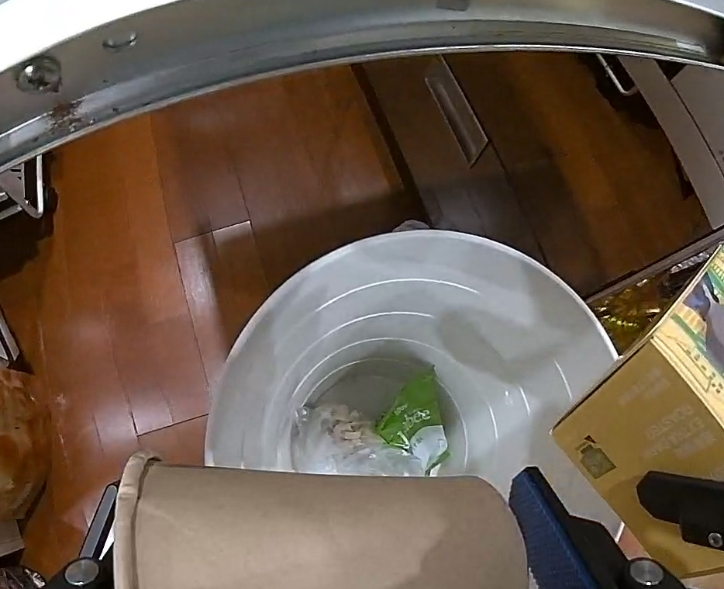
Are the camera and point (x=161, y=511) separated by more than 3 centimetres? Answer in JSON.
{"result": true}
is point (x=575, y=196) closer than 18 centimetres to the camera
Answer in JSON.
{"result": false}
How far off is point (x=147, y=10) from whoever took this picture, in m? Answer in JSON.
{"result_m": 0.046}
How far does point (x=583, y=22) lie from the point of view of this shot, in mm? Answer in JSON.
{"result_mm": 86}
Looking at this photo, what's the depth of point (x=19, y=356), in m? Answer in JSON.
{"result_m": 0.685}
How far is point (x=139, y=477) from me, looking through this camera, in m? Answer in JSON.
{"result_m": 0.076}
